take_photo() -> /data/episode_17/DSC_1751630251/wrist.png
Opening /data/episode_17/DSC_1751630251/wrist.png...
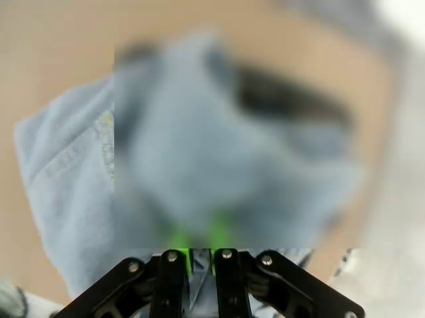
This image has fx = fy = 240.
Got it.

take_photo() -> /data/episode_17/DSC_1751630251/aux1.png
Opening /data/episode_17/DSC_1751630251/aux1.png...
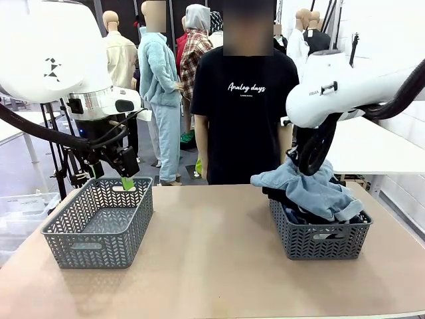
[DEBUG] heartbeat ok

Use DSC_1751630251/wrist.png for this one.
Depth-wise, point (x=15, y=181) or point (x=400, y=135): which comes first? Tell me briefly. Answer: Of point (x=15, y=181) and point (x=400, y=135), the one in front from the camera's view is point (x=15, y=181).
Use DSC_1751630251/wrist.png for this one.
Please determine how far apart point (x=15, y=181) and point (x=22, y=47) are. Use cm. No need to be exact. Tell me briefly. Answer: Going straight from point (x=15, y=181) to point (x=22, y=47) covers 21 cm.
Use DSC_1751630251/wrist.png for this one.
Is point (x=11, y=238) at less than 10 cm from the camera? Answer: No
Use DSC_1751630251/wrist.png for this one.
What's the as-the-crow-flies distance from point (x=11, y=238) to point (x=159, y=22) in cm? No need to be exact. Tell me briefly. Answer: The actual distance between point (x=11, y=238) and point (x=159, y=22) is close to 44 cm.
